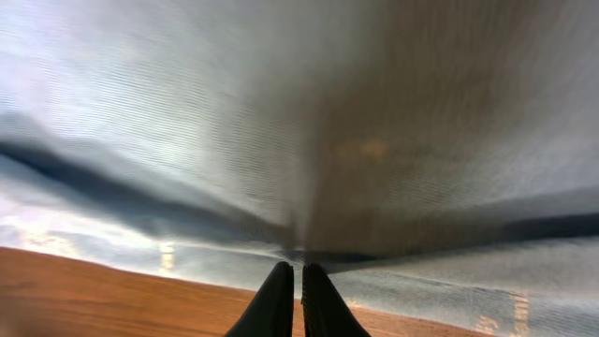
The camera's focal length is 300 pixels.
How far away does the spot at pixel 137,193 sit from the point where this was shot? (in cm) roughly 11.1 centimetres
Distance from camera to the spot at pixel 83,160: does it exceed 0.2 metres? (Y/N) N
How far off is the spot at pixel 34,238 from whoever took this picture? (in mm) roughly 156 millimetres
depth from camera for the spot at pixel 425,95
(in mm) roughly 67 millimetres
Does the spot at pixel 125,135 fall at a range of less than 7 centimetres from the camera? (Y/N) N
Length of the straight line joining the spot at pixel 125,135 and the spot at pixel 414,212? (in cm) roughly 9.1 centimetres
